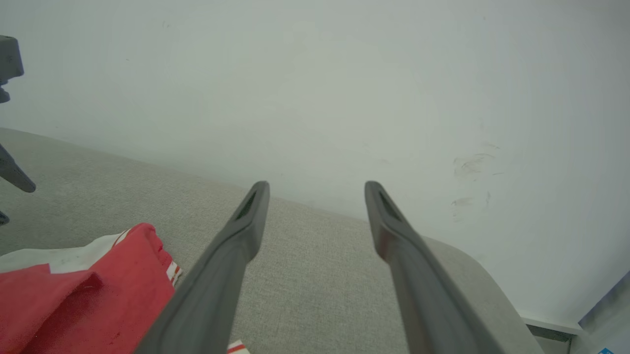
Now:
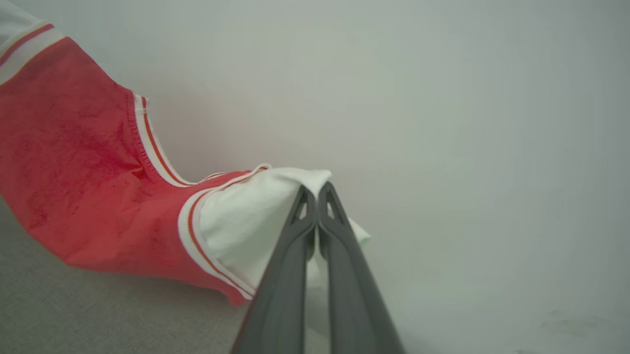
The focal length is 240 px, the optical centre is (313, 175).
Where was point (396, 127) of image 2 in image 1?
[350, 73]
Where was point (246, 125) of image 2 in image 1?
[266, 96]
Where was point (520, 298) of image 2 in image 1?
[457, 164]
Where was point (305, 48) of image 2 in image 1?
[294, 44]
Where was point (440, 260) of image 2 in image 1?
[400, 153]
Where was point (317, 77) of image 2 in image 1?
[302, 57]
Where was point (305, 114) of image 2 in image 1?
[300, 80]
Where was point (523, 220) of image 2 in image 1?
[433, 108]
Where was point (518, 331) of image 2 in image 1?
[468, 193]
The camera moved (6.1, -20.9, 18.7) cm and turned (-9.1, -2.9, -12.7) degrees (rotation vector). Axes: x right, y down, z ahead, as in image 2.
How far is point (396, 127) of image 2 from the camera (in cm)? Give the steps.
In image 1: (350, 73)
Lens distortion: small
Without the rotation = (350, 73) rotated by (9.1, 2.9, 12.7) degrees = (394, 37)
Shift in y = 37 - 127 = -90 px
Pixels from centre = 37 - 175 = -138 px
Depth = (focal length * move down - pixels from centre * move ahead) / shift = (240 * (-20.9) - (-138) * 18.7) / (-90) = (-5016 - (-2580.6)) / (-90) = -2435.4 / (-90) = 27.1 cm
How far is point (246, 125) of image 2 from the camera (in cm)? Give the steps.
In image 1: (266, 96)
Lens distortion: small
Without the rotation = (266, 96) rotated by (9.1, 2.9, 12.7) degrees = (300, 44)
Shift in y = 44 - 125 = -81 px
Pixels from centre = 44 - 175 = -131 px
Depth = (focal length * move down - pixels from centre * move ahead) / shift = (240 * (-20.9) - (-131) * 18.7) / (-81) = (-5016 - (-2449.7)) / (-81) = -2566.3 / (-81) = 31.7 cm
